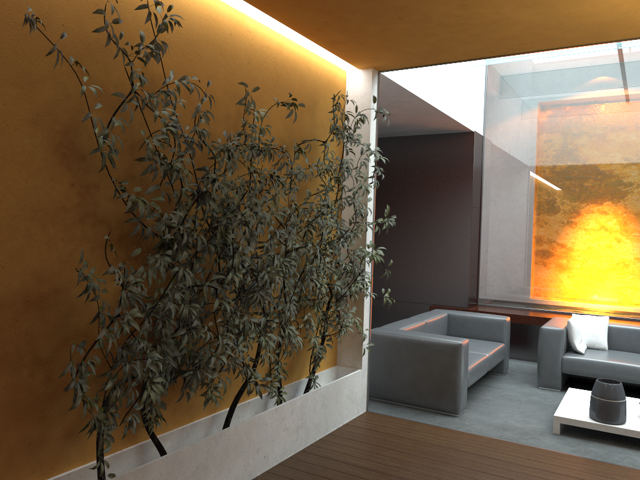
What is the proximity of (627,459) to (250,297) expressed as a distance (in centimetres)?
309

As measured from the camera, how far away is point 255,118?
12.0 ft

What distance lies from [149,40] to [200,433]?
7.56ft

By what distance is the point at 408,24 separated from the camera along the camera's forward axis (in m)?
3.73

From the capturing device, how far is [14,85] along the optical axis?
236 centimetres

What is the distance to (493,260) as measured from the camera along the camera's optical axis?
782 cm

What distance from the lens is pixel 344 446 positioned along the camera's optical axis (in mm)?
4067

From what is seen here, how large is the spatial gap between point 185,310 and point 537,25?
292 centimetres

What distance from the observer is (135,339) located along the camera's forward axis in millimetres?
2500

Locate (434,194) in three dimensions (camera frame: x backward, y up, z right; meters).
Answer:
(-7.77, 0.64, 1.61)

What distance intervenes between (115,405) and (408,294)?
5.84m

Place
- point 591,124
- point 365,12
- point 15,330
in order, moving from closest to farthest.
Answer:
point 15,330 < point 365,12 < point 591,124

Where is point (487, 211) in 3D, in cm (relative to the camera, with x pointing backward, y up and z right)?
(-786, 40, 238)

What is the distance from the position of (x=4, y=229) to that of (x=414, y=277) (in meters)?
6.21

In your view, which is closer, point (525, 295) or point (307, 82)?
point (307, 82)

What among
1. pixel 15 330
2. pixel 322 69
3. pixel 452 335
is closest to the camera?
pixel 15 330

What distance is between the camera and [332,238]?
4.31 metres

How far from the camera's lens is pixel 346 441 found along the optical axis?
4.17 meters

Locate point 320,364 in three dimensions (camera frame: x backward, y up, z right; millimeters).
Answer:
(-4669, -1045, 3)

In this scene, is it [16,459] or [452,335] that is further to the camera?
[452,335]

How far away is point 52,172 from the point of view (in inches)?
99.2

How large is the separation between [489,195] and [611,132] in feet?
5.58
